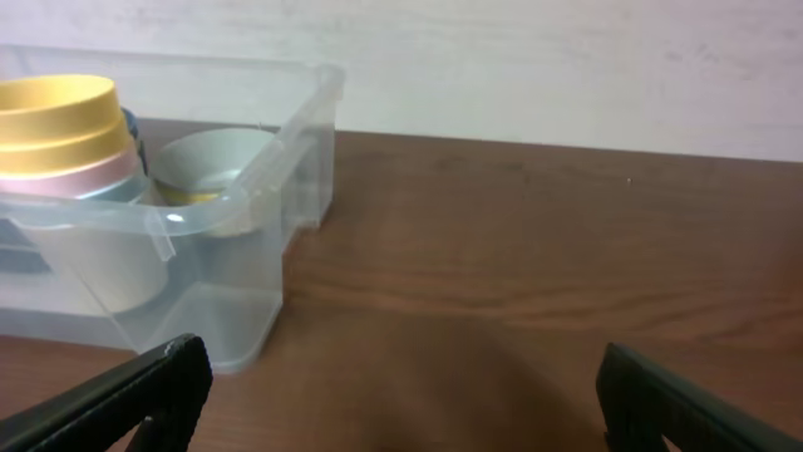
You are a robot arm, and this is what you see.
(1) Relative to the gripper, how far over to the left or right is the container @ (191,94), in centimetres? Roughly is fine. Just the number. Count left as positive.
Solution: +21
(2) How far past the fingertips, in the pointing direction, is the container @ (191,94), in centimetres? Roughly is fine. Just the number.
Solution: 36
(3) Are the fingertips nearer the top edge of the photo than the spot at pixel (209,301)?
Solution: no
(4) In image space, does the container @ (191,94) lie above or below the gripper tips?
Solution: above
